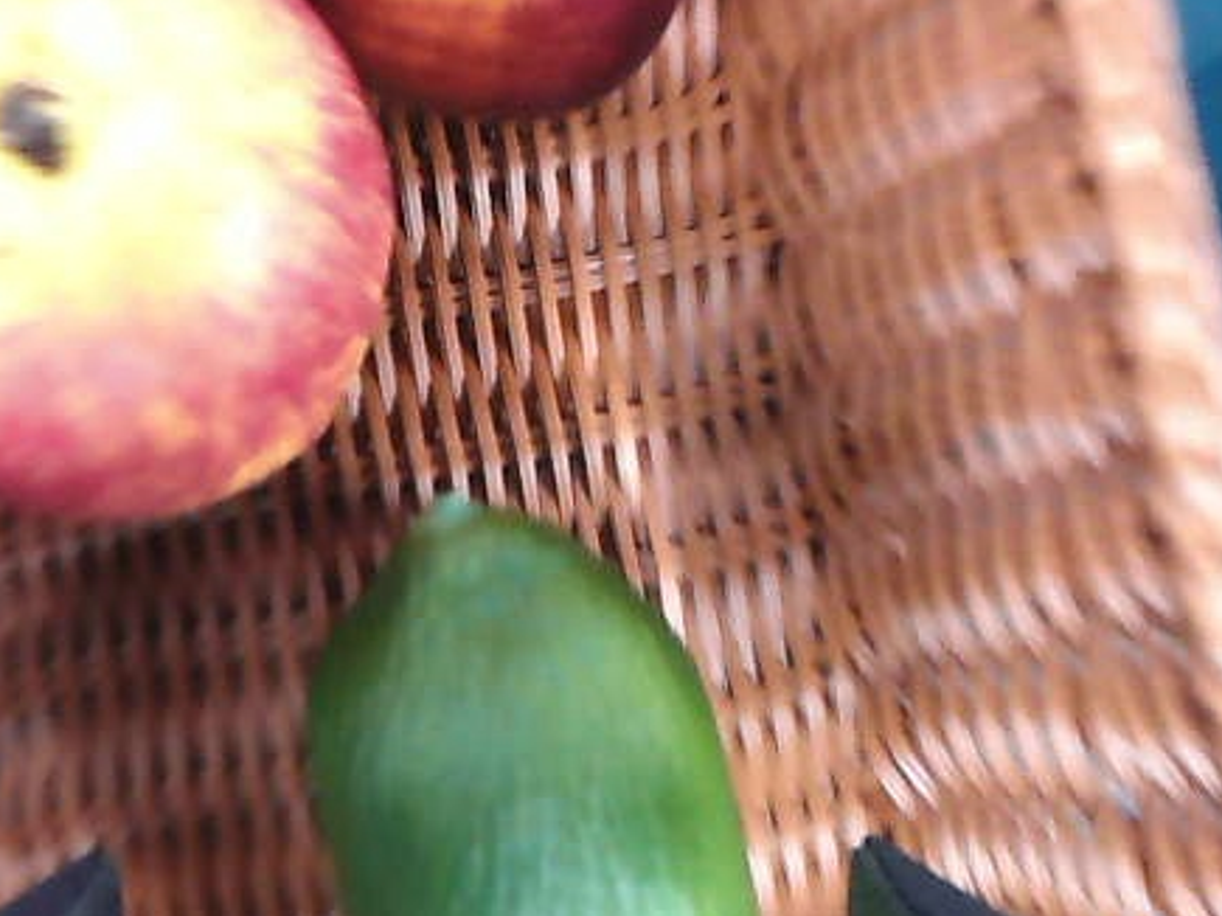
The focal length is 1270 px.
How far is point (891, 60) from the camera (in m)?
0.172
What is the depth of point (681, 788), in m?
0.143
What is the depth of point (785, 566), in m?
0.198
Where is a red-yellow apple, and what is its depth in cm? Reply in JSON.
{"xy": [51, 192], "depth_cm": 12.4}
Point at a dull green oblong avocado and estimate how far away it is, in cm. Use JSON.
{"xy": [543, 858], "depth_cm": 13.8}
